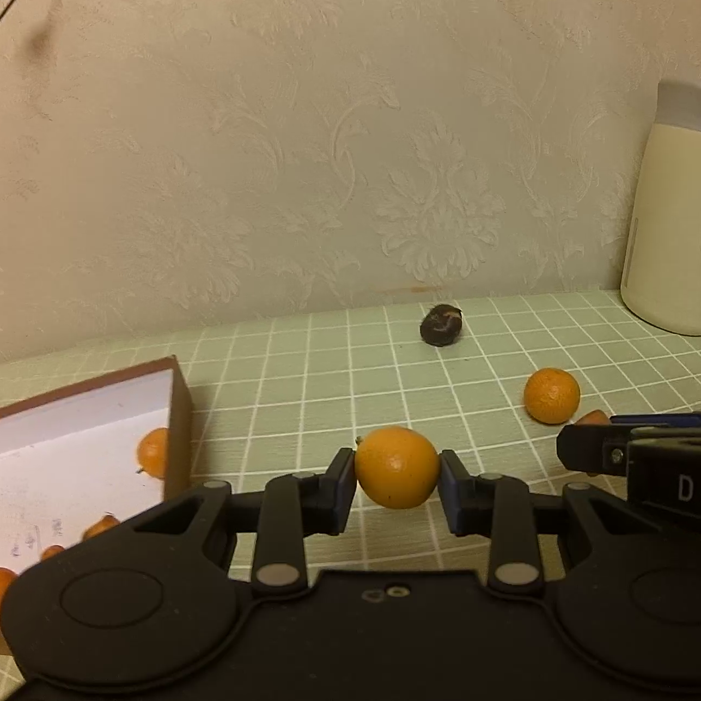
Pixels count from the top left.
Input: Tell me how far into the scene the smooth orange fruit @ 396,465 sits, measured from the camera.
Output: around 13.6 centimeters
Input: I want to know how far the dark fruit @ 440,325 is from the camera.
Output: around 34.8 centimeters
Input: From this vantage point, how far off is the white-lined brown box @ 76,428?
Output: around 25.9 centimeters
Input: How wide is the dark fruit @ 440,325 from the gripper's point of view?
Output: around 3.6 centimeters
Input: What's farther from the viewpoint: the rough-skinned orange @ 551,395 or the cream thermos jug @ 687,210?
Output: the cream thermos jug
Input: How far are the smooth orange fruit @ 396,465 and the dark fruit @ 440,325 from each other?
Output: around 22.5 centimeters
